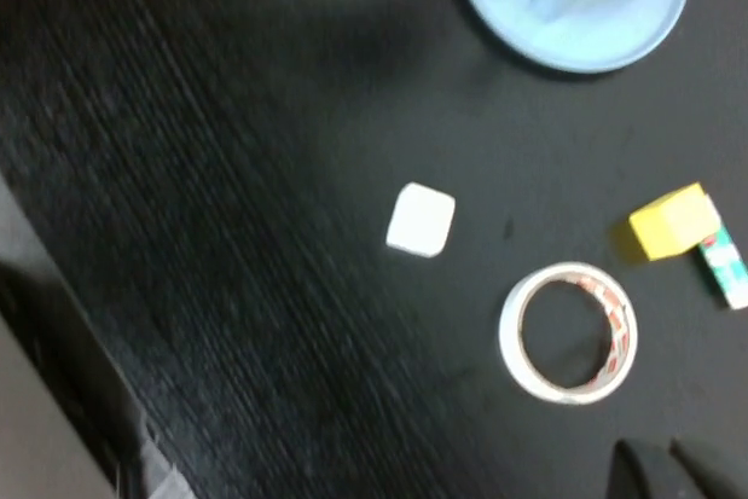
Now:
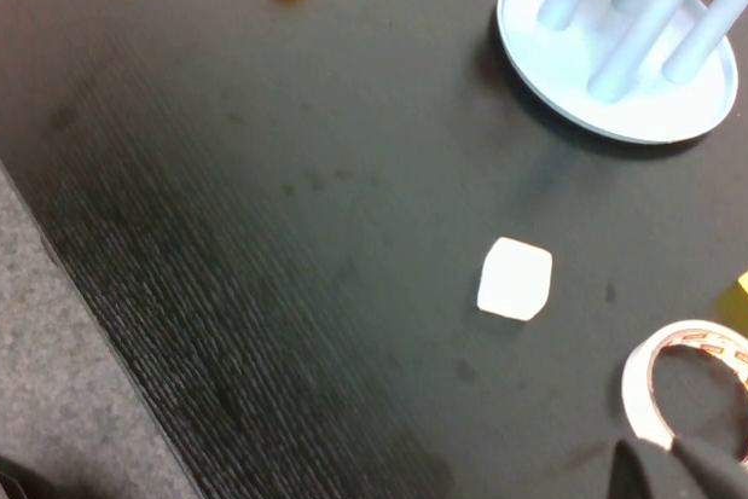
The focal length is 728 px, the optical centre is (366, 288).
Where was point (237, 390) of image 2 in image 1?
[169, 317]
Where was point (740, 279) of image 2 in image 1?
[631, 216]
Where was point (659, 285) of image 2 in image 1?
[555, 223]
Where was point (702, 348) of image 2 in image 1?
[578, 284]
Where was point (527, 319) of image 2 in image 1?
[430, 256]
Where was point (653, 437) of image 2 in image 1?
[516, 365]
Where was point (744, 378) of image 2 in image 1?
[609, 312]
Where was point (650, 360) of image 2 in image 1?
[524, 302]
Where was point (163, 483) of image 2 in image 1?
hidden
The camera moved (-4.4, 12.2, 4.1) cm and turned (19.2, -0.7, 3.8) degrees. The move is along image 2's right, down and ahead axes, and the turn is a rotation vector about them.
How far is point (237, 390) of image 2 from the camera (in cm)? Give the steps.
Match in image 1: (169, 317)
Lens distortion: small
With the camera's turn undone = (169, 317) rotated by (-19.2, 0.7, -3.8) degrees = (175, 588)
Shift in y = 588 - 390 = 198 px
Pixels from centre = 588 - 288 = 300 px
Depth = (focal length × move down - pixels from centre × move ahead) / shift = (728 × 12.2 - 300 × 4.1) / 198 = (8881.6 - 1230) / 198 = 7651.6 / 198 = 38.6 cm
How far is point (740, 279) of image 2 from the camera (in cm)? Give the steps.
Match in image 1: (631, 216)
Lens distortion: small
With the camera's turn undone = (631, 216) rotated by (-19.2, 0.7, -3.8) degrees = (649, 445)
Shift in y = 445 - 279 = 166 px
Pixels from centre = 445 - 288 = 157 px
Depth = (focal length × move down - pixels from centre × move ahead) / shift = (728 × 12.2 - 157 × 4.1) / 166 = (8881.6 - 643.7) / 166 = 8237.9 / 166 = 49.6 cm
